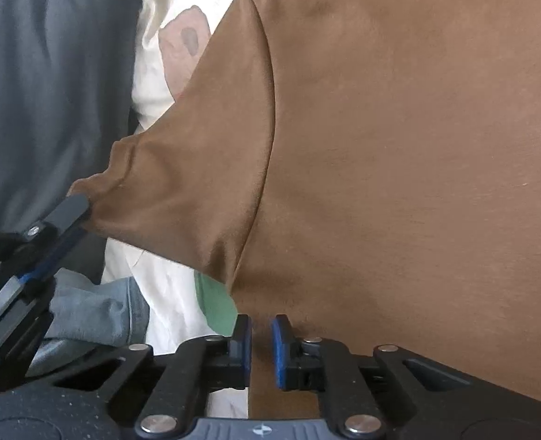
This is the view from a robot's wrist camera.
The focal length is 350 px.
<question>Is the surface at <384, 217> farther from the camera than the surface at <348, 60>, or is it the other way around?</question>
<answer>surface at <348, 60></answer>
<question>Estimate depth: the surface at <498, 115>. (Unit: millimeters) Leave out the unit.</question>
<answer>132</answer>
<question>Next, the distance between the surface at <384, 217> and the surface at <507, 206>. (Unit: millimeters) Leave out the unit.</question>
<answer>59</answer>
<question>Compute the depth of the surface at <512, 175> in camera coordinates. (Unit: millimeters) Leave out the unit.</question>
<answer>123</answer>
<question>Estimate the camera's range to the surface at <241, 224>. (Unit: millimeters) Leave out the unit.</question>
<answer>208</answer>
